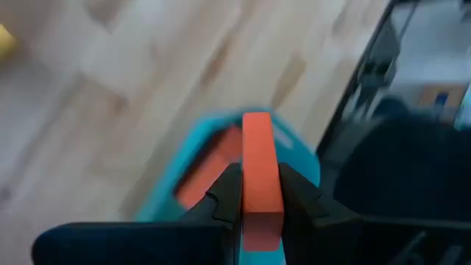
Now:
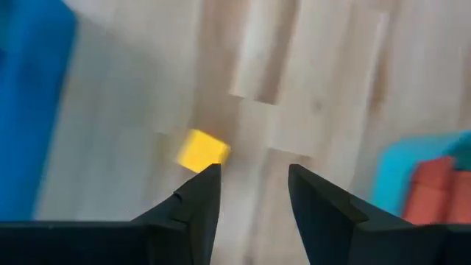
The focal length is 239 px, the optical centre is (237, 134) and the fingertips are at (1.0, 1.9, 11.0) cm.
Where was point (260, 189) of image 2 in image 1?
[54, 112]
